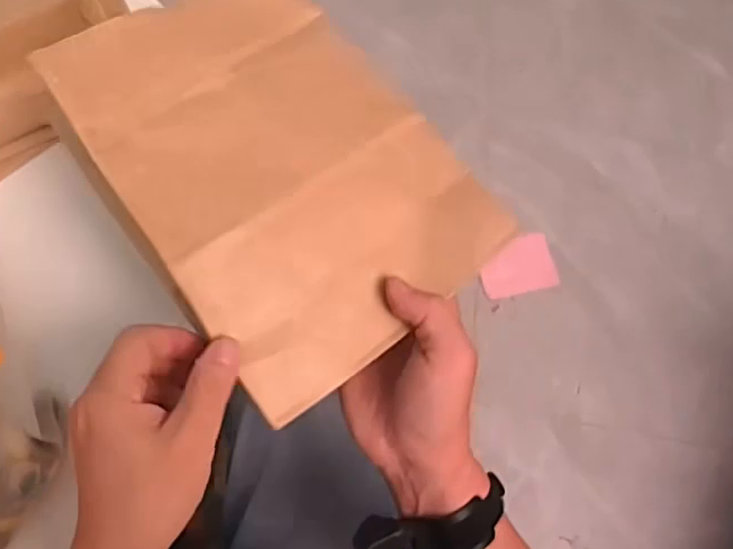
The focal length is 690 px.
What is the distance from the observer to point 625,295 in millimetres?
1245

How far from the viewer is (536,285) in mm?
1209

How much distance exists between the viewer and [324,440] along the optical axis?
566 mm

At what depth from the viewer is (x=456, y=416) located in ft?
1.32

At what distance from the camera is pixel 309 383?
15.35 inches

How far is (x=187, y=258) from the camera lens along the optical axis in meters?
0.37

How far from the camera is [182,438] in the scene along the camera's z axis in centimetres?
34.0

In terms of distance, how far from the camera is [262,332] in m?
0.38

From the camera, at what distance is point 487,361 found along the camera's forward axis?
3.834ft

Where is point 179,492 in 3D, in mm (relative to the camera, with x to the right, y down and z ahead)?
(-93, 115, 340)
